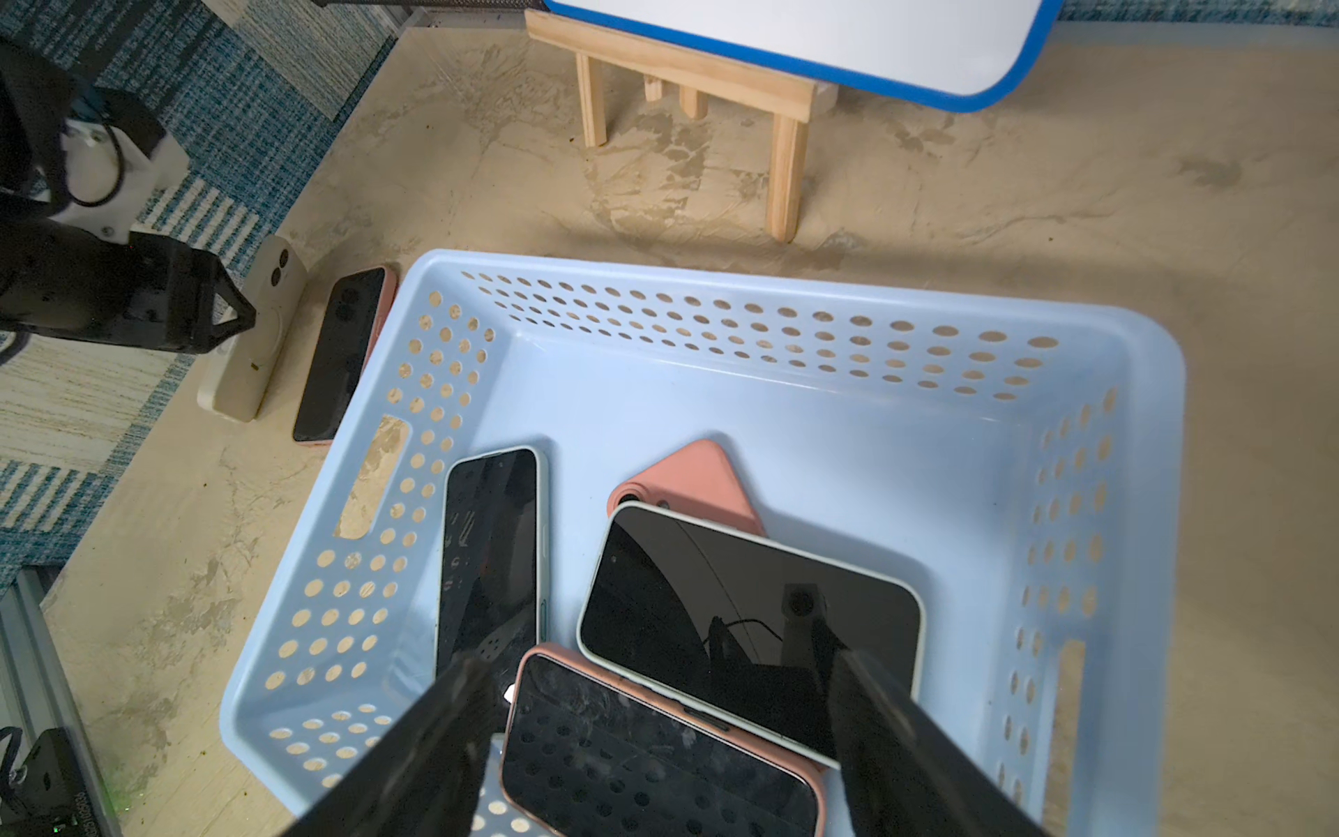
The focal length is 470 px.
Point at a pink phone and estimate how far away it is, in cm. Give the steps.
Location: (365, 291)
Edge pixels: (305, 443), (373, 269)
Span in the image = √((373 - 305)² + (443 - 269)²) = 187 px
True span ≈ 15.2 cm
Distance from the camera = focal length × true span / span in the image = 470 × 15.2 / 187 = 38.2 cm
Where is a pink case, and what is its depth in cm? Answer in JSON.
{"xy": [778, 757], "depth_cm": 20.2}
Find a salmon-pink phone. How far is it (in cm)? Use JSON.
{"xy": [616, 762], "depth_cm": 22.2}
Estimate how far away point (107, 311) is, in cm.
26.6
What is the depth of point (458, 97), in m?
0.480
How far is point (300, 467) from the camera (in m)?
0.399
